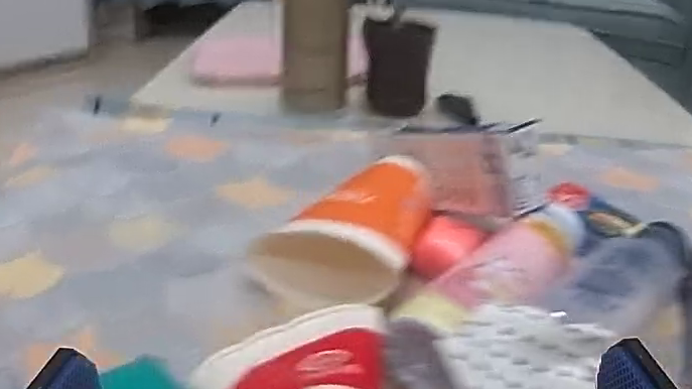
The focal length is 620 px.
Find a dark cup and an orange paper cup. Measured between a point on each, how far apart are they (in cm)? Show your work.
Dark cup: at (399, 46), depth ≈ 61.3 cm
Orange paper cup: at (349, 246), depth ≈ 32.1 cm
Gap across the image ≈ 17.4 cm
Depth gap = 61.3 - 32.1 = 29.2 cm
Straight-line distance = √(gap across the image² + depth gap²) = √(17.4² + 29.2²) = 34.0 cm
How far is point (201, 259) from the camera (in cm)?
38.4
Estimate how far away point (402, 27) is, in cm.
63.7
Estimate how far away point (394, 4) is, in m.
1.289
